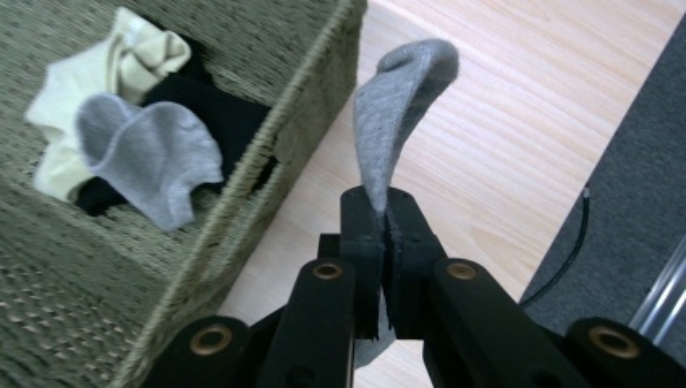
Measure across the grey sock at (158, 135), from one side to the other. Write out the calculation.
True size: about 6.4 cm
Opposite edges: (115, 188), (182, 107)
Size in the image = sqrt((182 - 115)^2 + (188 - 107)^2) = 105 px
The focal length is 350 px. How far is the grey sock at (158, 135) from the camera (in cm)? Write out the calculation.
Depth = focal length * true size / size in the image = 350 * 6.4 / 105 = 21.3 cm
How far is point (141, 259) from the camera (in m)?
0.273
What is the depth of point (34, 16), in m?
0.282
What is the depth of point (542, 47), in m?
0.275
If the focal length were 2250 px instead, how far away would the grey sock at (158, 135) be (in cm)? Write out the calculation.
Depth = focal length * true size / size in the image = 2250 * 6.4 / 105 = 137.1 cm
